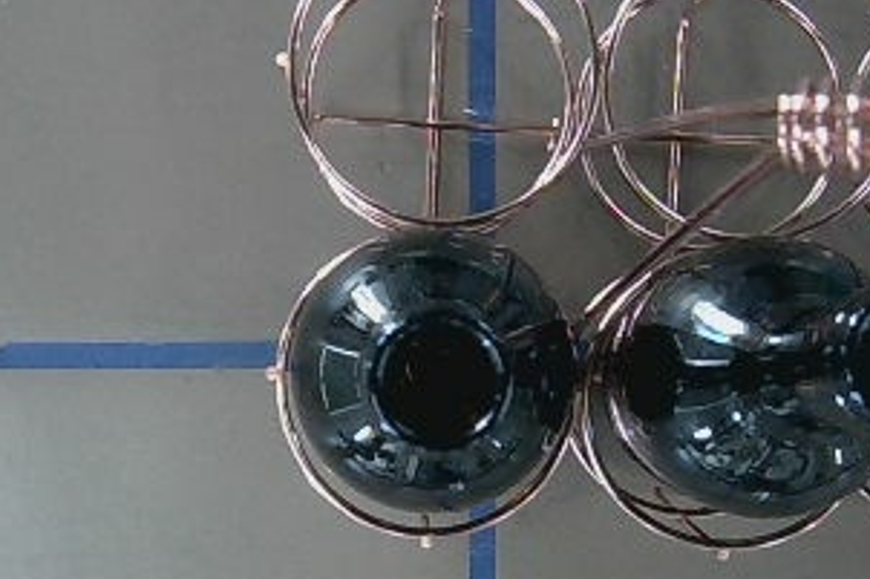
Would you mind estimating how wide the bottle at 427,349 is in millimetres?
=> I'd estimate 73mm.
What is the depth value of the bottle at 427,349 in millimetres?
=> I'd estimate 235mm.
